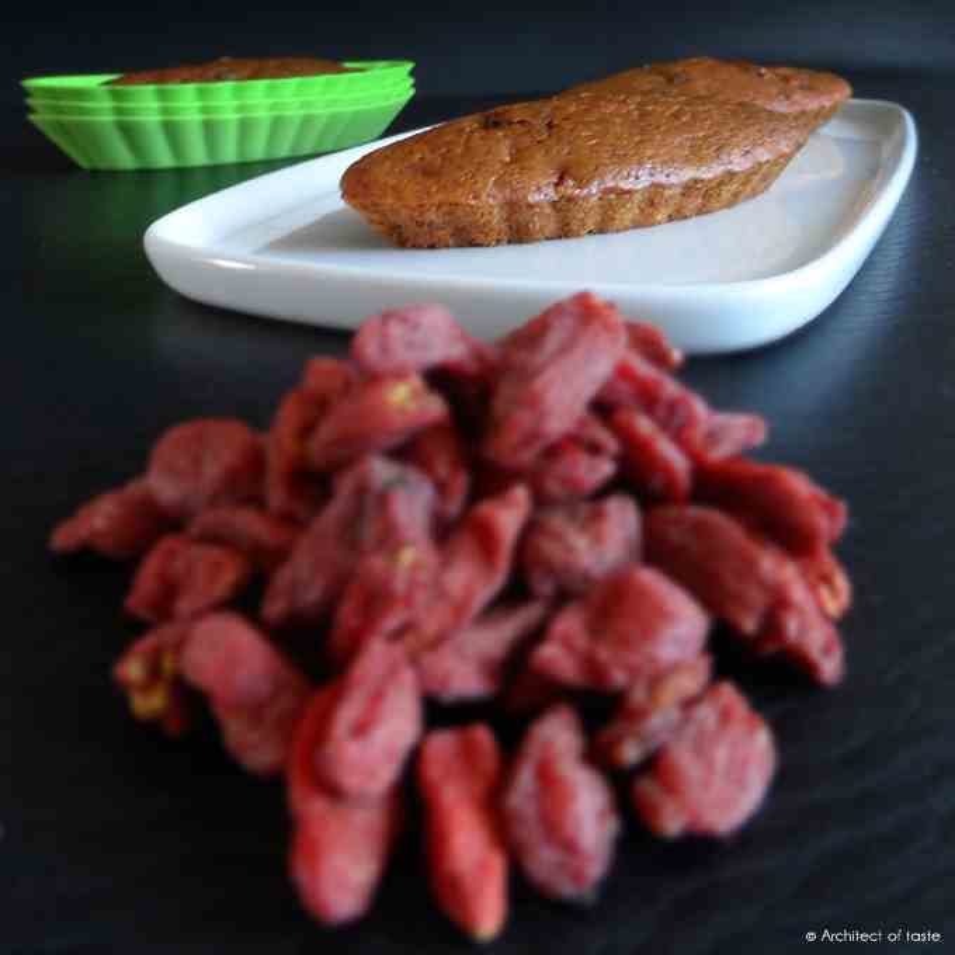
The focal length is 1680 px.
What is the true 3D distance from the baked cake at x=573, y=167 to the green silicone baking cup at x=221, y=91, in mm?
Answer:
about 119 millimeters
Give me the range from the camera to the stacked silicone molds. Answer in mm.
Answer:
about 427 millimeters
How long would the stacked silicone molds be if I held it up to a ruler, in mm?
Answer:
about 98 millimeters
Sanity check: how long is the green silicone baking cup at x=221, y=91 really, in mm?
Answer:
about 96 millimeters
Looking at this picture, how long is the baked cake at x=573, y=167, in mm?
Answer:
about 97 millimeters
